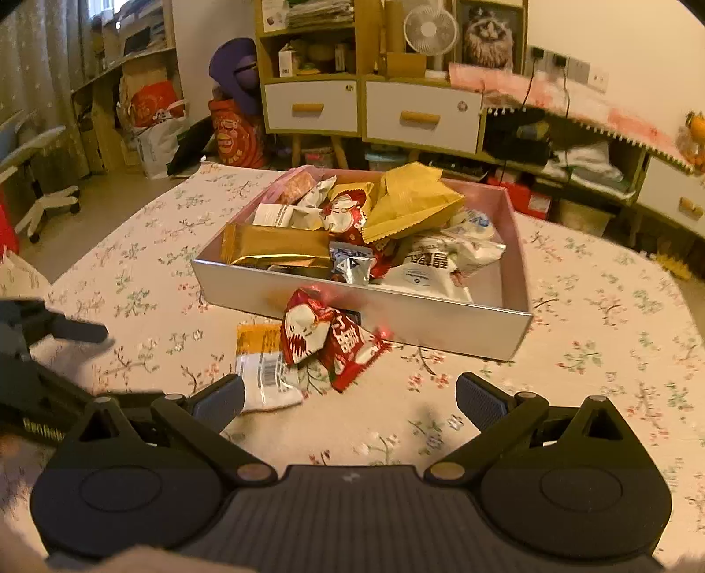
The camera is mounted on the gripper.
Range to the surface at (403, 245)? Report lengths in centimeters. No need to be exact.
24 centimeters

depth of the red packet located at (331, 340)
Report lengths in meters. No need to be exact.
0.20 meters

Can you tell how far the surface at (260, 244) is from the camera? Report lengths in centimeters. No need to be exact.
24 centimeters

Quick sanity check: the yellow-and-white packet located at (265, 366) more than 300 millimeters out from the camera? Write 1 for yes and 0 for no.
0

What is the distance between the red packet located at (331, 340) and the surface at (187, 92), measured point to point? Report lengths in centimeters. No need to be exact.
191 centimeters

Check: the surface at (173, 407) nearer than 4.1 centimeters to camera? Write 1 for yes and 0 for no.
0

